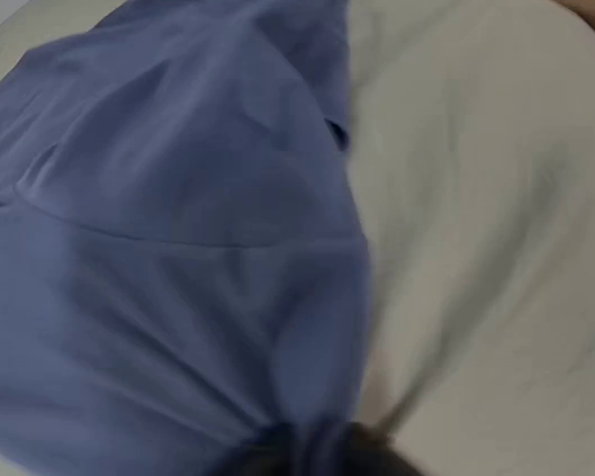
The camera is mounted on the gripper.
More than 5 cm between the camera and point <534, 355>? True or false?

True

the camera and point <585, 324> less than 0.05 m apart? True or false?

False

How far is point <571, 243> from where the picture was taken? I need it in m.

Point <571, 243> sits about 0.120 m away.

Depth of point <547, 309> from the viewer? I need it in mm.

109 mm.

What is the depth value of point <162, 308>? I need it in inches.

Its depth is about 4.7 in.

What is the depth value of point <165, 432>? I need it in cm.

Maybe 10.4 cm.

